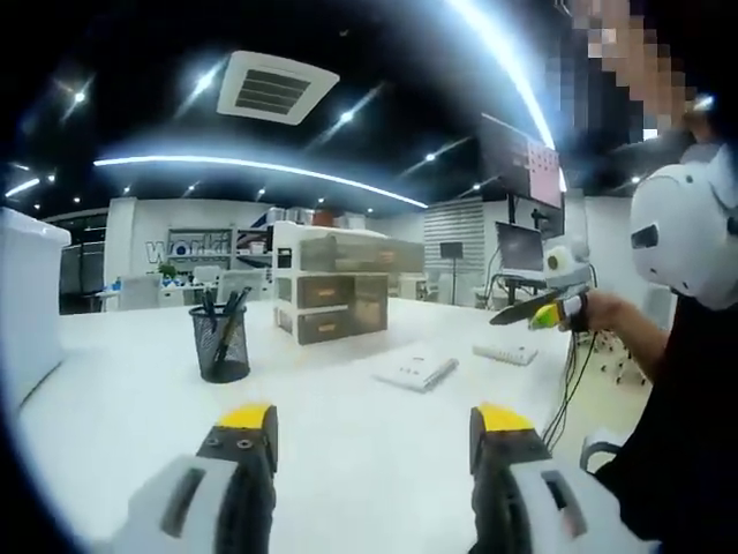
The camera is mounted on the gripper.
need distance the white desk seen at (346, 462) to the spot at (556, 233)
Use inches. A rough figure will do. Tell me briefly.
Roughly 80in.
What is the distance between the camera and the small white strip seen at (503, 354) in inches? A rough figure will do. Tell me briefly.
15in from the camera.
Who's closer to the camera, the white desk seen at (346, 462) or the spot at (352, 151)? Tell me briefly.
That's the white desk seen at (346, 462).
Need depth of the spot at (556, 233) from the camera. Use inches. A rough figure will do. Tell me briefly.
The camera is 57in from the spot at (556, 233).
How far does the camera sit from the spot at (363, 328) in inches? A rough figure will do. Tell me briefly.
Depth: 21in.
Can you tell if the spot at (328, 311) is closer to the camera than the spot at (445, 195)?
yes
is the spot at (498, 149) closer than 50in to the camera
yes
